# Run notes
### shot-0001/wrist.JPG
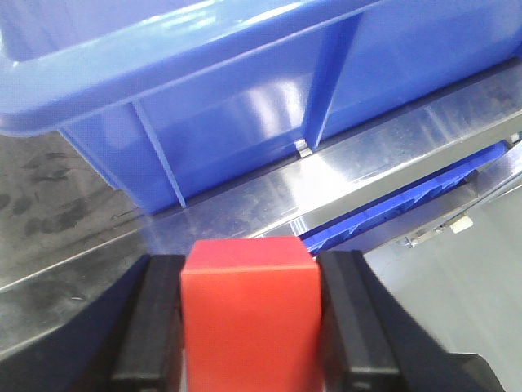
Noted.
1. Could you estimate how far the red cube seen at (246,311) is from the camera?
10cm.
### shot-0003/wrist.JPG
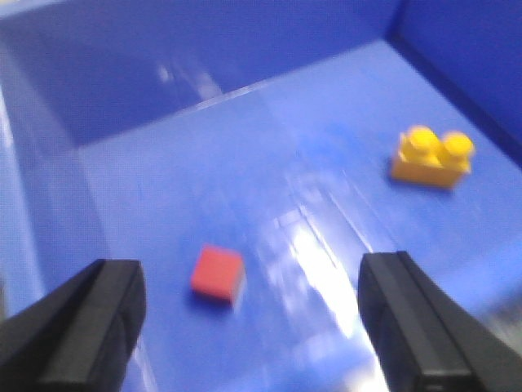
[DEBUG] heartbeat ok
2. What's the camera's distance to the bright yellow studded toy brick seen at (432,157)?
37cm.
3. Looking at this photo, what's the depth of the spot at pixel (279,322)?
32cm.
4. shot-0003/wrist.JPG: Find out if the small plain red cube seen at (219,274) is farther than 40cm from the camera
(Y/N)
N.
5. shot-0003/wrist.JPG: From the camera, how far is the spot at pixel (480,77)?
42cm.
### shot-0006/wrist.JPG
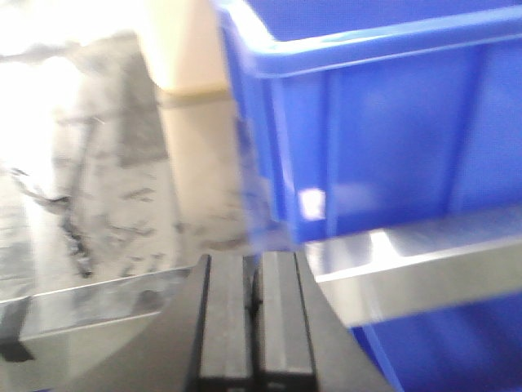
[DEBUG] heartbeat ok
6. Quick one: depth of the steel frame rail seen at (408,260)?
28cm.
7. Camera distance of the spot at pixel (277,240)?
34cm.
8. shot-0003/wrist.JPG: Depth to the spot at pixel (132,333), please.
11cm.
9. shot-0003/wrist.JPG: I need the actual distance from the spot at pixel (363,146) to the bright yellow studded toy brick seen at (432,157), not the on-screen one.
7cm.
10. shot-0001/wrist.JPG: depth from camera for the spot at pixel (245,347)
10cm.
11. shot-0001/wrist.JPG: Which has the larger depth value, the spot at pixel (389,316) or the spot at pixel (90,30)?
The spot at pixel (90,30).
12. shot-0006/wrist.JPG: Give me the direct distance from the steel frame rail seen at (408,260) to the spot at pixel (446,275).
3cm.
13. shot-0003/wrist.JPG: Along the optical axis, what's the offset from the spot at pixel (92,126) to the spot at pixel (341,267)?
-7cm.
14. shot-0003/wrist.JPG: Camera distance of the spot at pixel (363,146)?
42cm.
